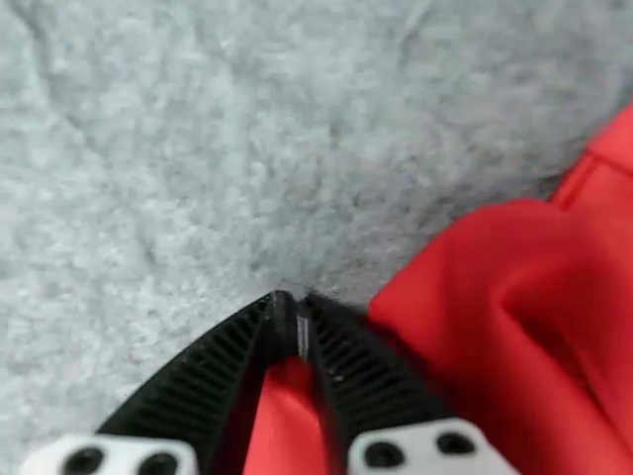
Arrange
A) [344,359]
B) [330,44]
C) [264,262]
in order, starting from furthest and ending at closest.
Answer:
[264,262], [330,44], [344,359]

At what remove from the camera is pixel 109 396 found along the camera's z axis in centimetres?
16.2

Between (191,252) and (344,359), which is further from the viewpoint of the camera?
(191,252)

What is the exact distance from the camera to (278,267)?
143 millimetres

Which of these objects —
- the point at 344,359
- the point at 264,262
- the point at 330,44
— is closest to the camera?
the point at 344,359

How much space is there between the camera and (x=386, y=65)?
122mm

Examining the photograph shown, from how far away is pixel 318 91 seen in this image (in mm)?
124

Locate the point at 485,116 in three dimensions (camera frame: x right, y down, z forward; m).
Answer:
(0.050, -0.032, 0.126)

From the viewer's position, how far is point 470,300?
0.418ft

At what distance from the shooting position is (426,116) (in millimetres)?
126

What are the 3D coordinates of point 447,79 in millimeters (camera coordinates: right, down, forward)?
(39, -41, 123)

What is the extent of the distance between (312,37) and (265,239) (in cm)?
6.0

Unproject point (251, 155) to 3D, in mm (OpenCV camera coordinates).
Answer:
(-16, -22, 132)

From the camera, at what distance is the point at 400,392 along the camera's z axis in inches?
3.52

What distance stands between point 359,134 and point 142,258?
0.079 m

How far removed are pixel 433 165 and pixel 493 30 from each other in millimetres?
38

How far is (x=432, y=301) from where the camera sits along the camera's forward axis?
0.133m

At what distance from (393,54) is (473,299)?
0.071 meters

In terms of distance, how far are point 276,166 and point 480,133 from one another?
0.059 meters

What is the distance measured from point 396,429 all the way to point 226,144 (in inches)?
3.52

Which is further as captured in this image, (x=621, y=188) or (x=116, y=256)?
(x=116, y=256)

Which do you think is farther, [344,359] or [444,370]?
[444,370]

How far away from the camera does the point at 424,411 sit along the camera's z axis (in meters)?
0.084
